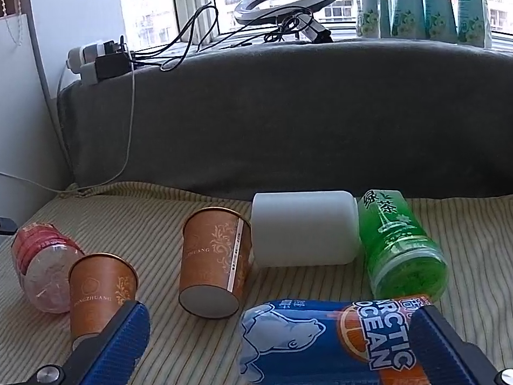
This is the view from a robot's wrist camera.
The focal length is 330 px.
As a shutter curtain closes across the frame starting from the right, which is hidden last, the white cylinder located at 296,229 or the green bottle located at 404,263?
the white cylinder
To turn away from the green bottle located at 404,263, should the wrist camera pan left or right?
left
